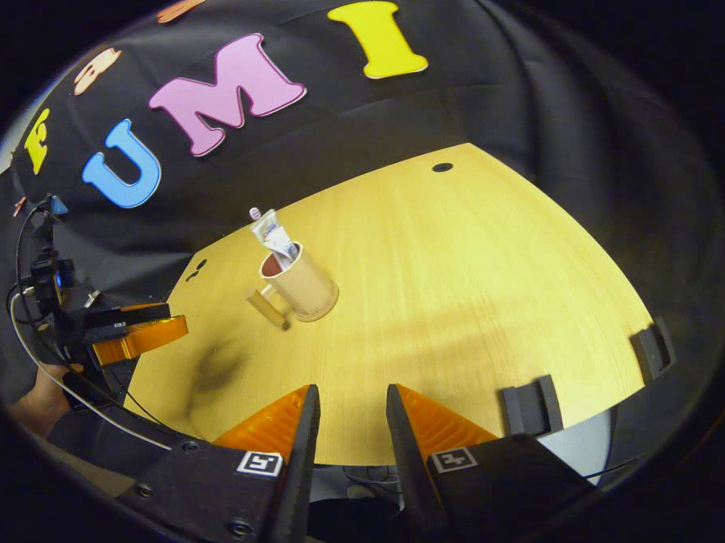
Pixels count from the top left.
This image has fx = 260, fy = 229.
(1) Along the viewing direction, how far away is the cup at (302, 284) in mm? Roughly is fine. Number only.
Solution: 340
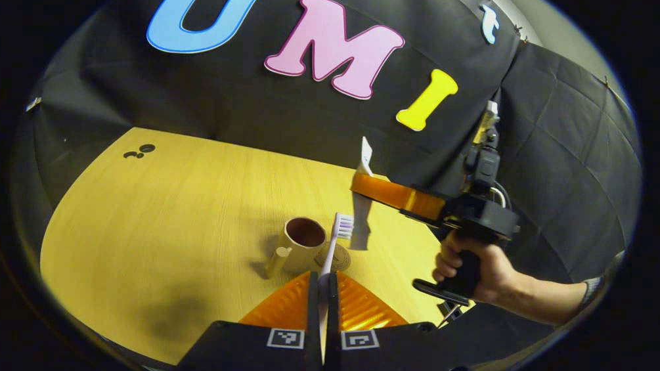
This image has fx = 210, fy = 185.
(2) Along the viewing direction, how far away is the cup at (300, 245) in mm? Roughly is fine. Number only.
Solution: 318
